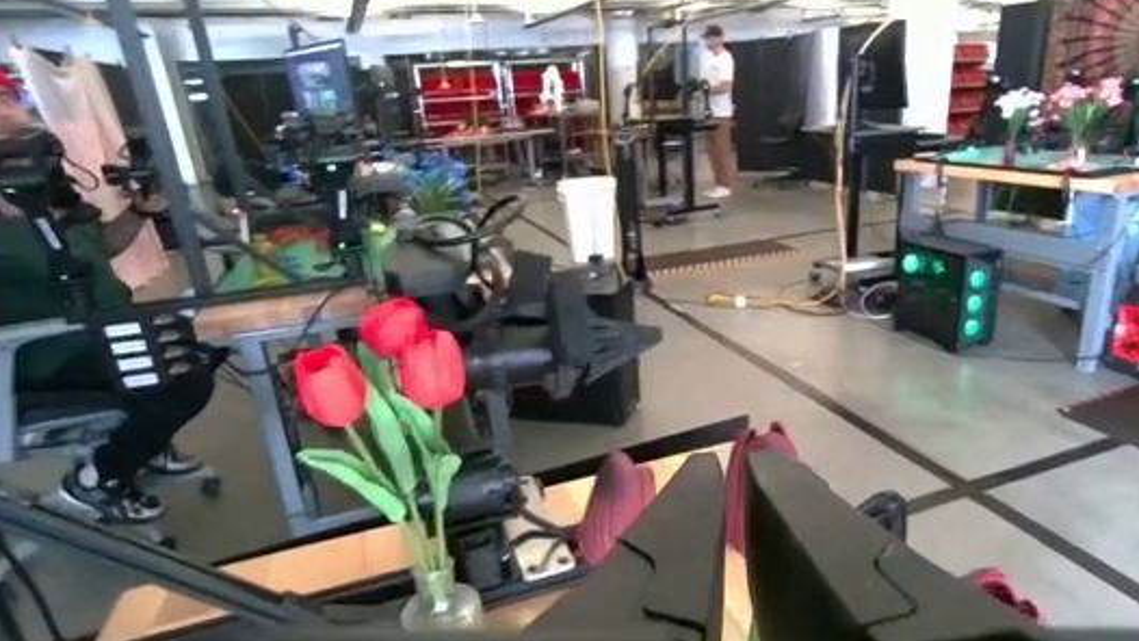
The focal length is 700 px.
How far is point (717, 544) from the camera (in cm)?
7.4
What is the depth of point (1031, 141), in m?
3.215
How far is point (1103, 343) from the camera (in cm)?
301.6
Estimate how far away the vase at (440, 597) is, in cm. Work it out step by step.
Physical span ~ 5.1 cm
Edges: (412, 597), (479, 597)
Apparent span = 479 - 412 = 67 px
Depth = focal length * physical span / apparent span = 700 * 5.1 / 67 = 53.3 cm
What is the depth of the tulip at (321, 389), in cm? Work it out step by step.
Physical span ~ 3.4 cm
Edges: (297, 395), (364, 380)
Apparent span = sqrt((364 - 297)**2 + (395 - 380)**2) = 69 px
Depth = focal length * physical span / apparent span = 700 * 3.4 / 69 = 34.5 cm
